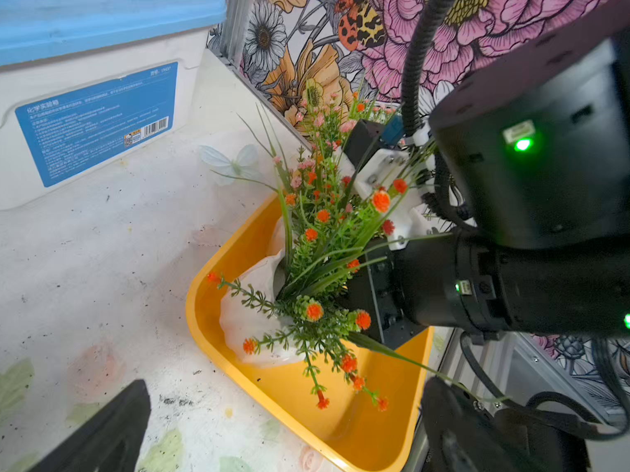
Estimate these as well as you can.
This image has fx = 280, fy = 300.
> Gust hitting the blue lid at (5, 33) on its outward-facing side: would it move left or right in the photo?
Right
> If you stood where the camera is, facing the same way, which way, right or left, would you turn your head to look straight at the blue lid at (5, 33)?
Left
